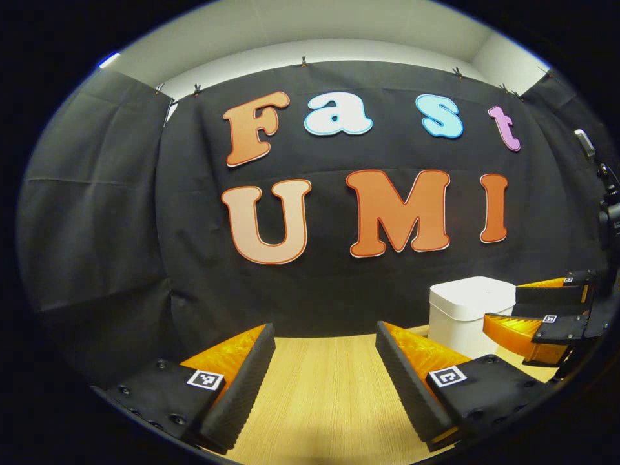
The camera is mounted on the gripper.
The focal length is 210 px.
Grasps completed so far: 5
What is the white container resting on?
The white container is resting on the wooden table.

Can you tell if the wooden desktop located at (323, 387) is closer to the camera than the spot at (274, 242)? (Y/N)
Y.

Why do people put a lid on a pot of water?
A lid traps heat, so the water boils faster.

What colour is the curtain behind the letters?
The curtain is black.

Give me the range from the camera to the spot at (389, 203). (Unit: cm)
45.8 centimeters.

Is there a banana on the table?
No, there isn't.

For this image, is the camera closer to the spot at (380, 153) or not, when compared with the spot at (174, 128)? (Y/N)
Y.

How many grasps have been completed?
5 grasps.

Is the separation between the spot at (250, 295) and the camera under 100 centimeters? (Y/N)
Y.

